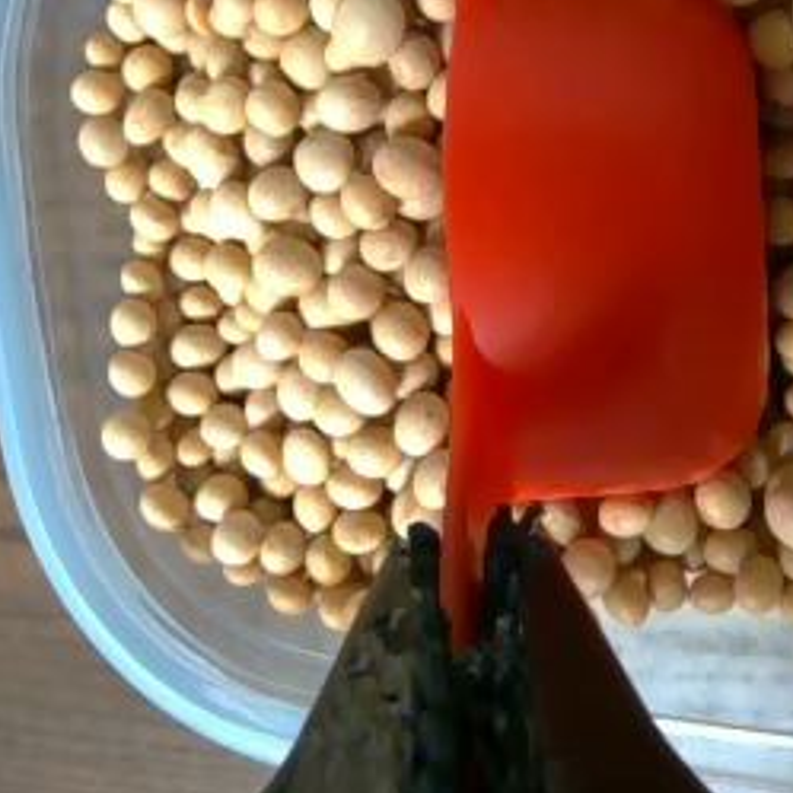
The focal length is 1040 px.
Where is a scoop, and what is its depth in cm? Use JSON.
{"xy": [603, 164], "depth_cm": 9.9}
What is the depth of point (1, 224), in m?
0.13
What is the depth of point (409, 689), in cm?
7.0
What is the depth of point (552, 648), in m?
0.07
